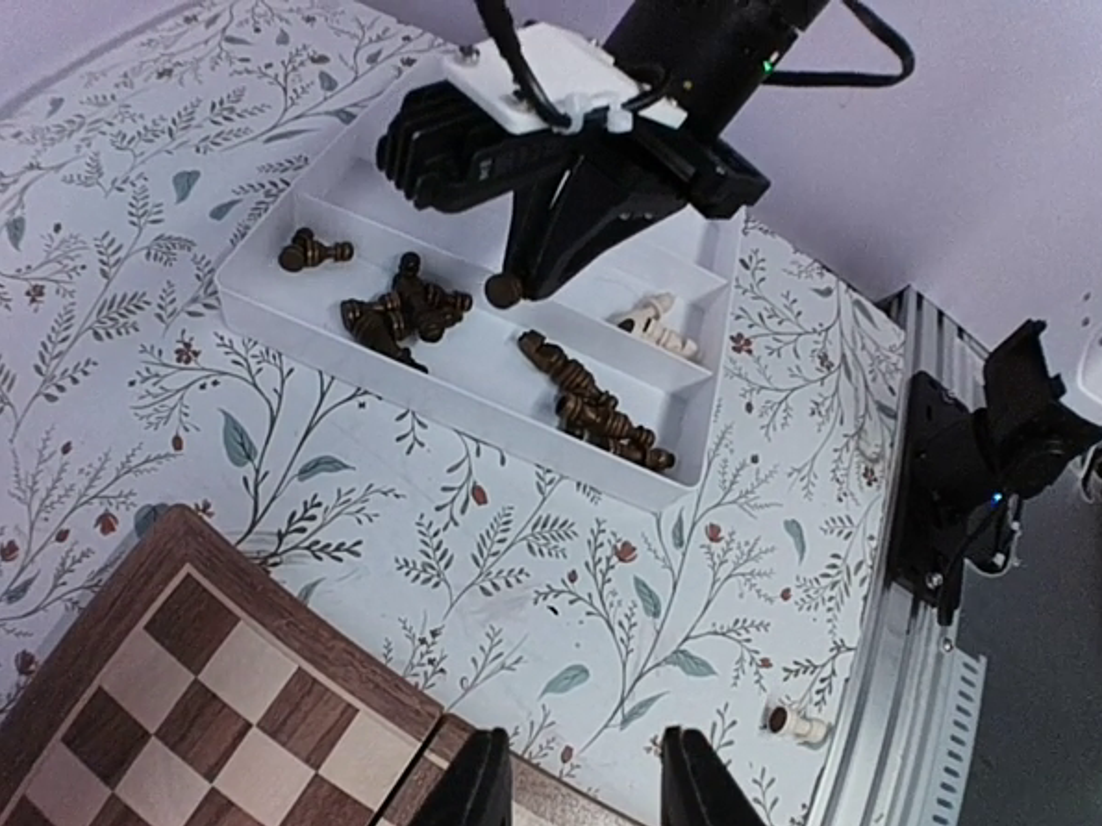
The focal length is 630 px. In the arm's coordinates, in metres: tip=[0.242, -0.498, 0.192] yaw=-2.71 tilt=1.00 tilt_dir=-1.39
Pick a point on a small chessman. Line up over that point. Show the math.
Small chessman: pixel (304, 250)
Going straight down, the gripper lands at: (436, 751)
Gap right in the image ~ -0.104 m
Gap up in the image ~ 0.242 m
Image right, in the arm's axes = (cos(yaw), sin(yaw)) = (cos(-2.71), sin(-2.71)) = (-0.908, -0.418)
Image up, in the arm's axes = (-sin(yaw), cos(yaw)) = (0.418, -0.908)
Move = gap right * image right + gap up * image up = -0.104 * (-0.908, -0.418) + 0.242 * (0.418, -0.908) = (0.196, -0.176) m
New position = tip + move = (0.242, -0.498) + (0.196, -0.176) = (0.438, -0.674) m
Length of the move = sqrt(0.196**2 + (-0.176)**2) = 0.263 m
Lined up before moving (within 0.02 m)? 0.263 >= 0.02, so no
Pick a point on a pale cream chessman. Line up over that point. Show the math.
Pale cream chessman: pixel (641, 323)
Going straight down, the gripper lands at: (436, 751)
Gap right in the image ~ 0.096 m
Gap up in the image ~ 0.240 m
Image right, in the arm's axes = (cos(yaw), sin(yaw)) = (cos(-2.71), sin(-2.71)) = (-0.908, -0.418)
Image up, in the arm's axes = (-sin(yaw), cos(yaw)) = (0.418, -0.908)
Move = gap right * image right + gap up * image up = 0.096 * (-0.908, -0.418) + 0.240 * (0.418, -0.908) = (0.013, -0.258) m
New position = tip + move = (0.242, -0.498) + (0.013, -0.258) = (0.255, -0.756) m
Length of the move = sqrt(0.013**2 + (-0.258)**2) = 0.258 m
Lined up before moving (within 0.02 m)? 0.258 >= 0.02, so no
